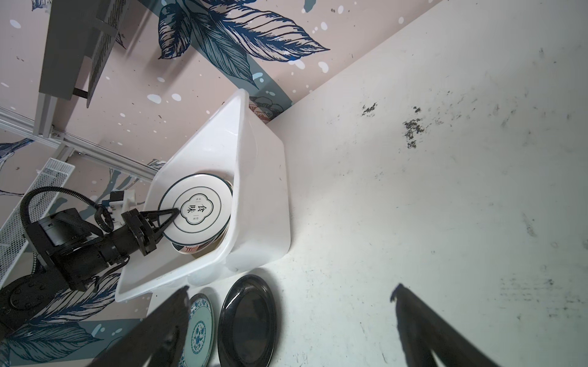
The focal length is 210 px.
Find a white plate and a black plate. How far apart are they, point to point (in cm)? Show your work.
White plate: pixel (201, 194), depth ≈ 53.2 cm
Black plate: pixel (248, 324), depth ≈ 36.4 cm
Difference in the image plane ≈ 25.8 cm
Depth difference = 53.2 − 36.4 = 16.8 cm
Total distance = √(difference in the image plane² + depth difference²) = √(25.8² + 16.8²) = 30.8 cm
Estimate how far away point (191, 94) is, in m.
0.545
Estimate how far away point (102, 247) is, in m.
0.390
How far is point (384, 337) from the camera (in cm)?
23.6
